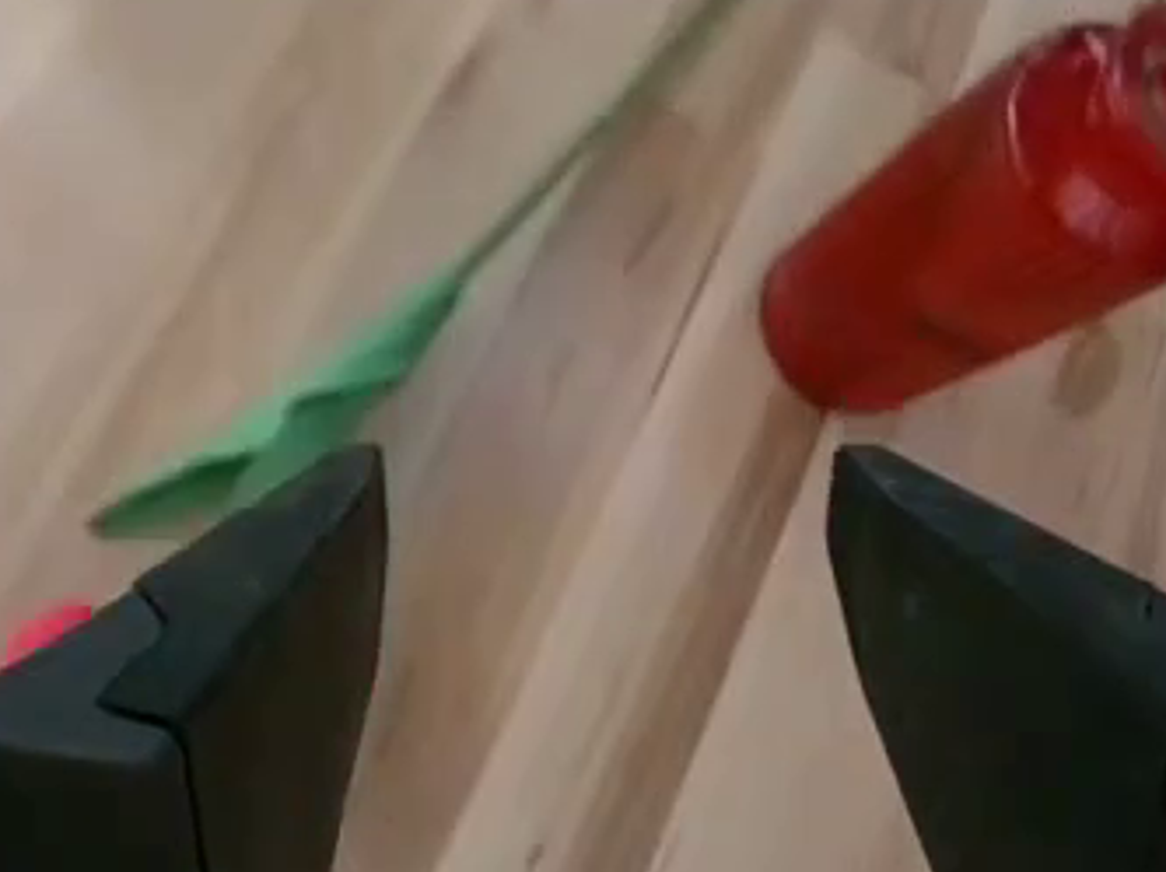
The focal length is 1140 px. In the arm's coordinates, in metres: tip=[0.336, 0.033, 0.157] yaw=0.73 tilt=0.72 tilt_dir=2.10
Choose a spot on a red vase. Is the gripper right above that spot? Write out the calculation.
Red vase: pixel (1020, 211)
Where the gripper would land: (439, 637)
Error right in the image ~ 0.093 m
Error up in the image ~ 0.068 m
Image right, in the arm's axes = (cos(yaw), sin(yaw)) = (cos(0.73), sin(0.73)) = (0.745, 0.667)
Image up, in the arm's axes = (-sin(yaw), cos(yaw)) = (-0.667, 0.745)
Move = error right * image right + error up * image up = 0.093 * (0.745, 0.667) + 0.068 * (-0.667, 0.745) = (0.024, 0.113) m
Goal = tip + move = (0.336, 0.033) + (0.024, 0.113) = (0.360, 0.146) m
Length of the move = sqrt(0.024**2 + 0.113**2) = 0.116 m
Lined up (within 0.02 m)? 0.116 >= 0.02, so no
